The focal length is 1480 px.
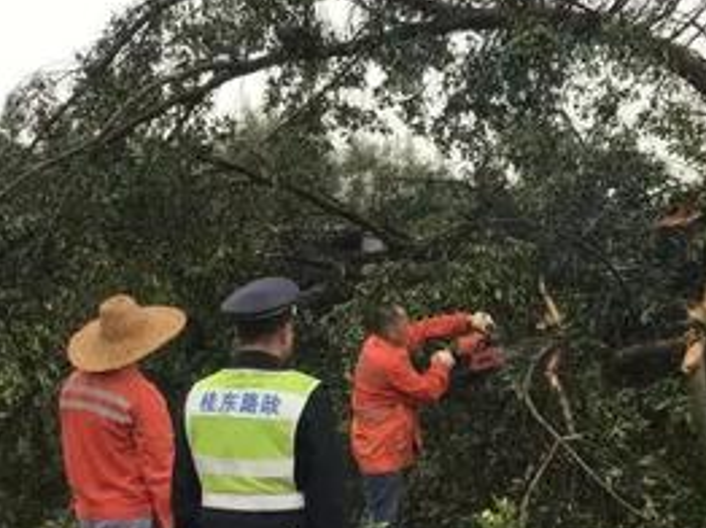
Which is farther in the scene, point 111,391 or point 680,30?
point 680,30

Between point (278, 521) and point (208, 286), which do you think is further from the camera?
point (208, 286)

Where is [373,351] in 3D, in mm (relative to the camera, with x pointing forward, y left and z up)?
(7039, -97, -419)

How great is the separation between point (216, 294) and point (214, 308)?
0.31 feet

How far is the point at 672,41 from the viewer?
26.6ft

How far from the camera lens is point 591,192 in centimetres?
735

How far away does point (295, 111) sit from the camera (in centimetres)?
933

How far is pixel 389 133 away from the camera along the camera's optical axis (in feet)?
31.1

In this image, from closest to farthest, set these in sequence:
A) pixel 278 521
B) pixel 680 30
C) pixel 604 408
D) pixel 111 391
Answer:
pixel 278 521, pixel 111 391, pixel 604 408, pixel 680 30

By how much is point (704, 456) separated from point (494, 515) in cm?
108

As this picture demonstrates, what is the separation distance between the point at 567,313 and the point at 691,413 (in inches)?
39.2

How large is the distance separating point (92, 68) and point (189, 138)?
0.74 m

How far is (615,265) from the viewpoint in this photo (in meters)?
7.32

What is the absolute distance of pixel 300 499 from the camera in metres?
4.50

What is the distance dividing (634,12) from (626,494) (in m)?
3.08

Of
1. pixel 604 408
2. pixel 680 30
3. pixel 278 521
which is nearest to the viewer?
pixel 278 521

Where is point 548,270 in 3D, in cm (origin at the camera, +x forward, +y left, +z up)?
(742, -98, -4)

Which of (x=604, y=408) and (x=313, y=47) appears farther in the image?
(x=313, y=47)

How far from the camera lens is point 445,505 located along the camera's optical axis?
7217 mm

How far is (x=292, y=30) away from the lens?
344 inches

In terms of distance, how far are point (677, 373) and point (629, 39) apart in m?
1.92

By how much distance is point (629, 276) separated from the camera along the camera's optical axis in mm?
7308

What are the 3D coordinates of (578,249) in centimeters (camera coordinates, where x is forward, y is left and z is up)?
(734, -112, 7)
